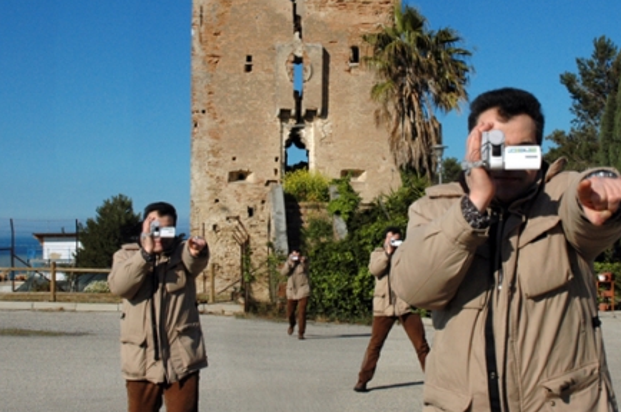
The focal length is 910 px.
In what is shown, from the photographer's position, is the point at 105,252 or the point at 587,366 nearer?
the point at 587,366

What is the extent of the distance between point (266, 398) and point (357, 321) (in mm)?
10915

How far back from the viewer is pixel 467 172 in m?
2.62

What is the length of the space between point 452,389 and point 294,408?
224 inches

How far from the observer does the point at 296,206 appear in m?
26.3

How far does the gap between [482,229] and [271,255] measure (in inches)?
772

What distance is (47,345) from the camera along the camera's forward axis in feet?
41.7

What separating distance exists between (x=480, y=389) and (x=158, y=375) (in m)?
2.93

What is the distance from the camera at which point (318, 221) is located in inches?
944

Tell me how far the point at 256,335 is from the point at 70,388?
6575 millimetres

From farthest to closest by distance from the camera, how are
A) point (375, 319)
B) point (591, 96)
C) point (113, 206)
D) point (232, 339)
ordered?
point (591, 96) > point (113, 206) > point (232, 339) > point (375, 319)

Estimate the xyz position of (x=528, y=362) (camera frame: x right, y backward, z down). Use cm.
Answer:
(65, -274, 47)

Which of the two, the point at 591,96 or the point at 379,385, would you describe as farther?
the point at 591,96

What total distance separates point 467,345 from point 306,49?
27672mm

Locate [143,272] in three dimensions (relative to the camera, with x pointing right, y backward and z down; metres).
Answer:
(-0.98, -5.35, 0.39)

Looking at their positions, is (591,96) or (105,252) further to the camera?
(591,96)

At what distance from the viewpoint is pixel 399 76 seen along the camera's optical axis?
1056 inches

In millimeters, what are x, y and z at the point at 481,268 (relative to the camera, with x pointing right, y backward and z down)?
(524, -2792, 190)

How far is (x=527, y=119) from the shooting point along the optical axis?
9.18 ft

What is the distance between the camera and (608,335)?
49.5ft

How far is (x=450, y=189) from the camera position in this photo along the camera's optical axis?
2.83 meters

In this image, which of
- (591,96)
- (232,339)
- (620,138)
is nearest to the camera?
(232,339)

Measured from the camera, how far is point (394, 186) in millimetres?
28580
